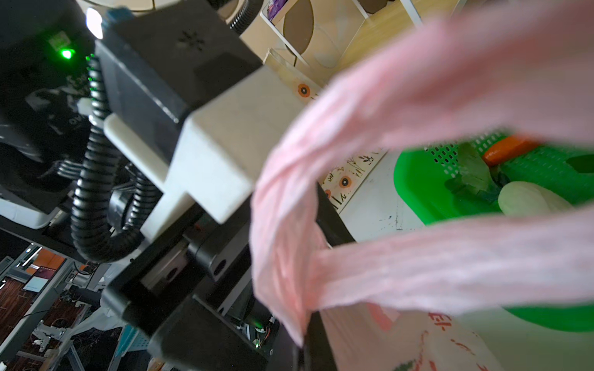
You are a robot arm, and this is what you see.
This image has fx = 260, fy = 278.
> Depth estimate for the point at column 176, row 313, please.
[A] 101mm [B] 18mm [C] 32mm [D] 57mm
[A]
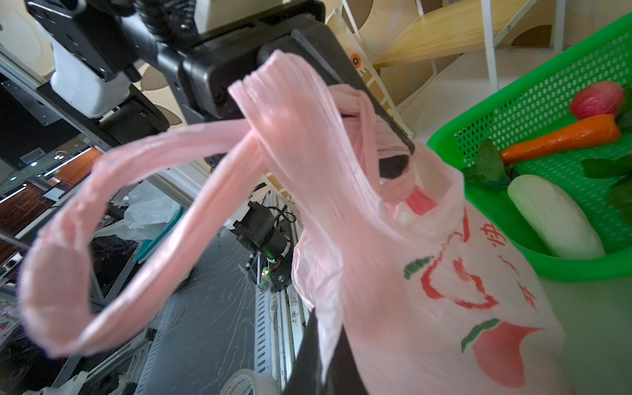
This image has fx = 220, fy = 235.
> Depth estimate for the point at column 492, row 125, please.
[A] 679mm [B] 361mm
[B]
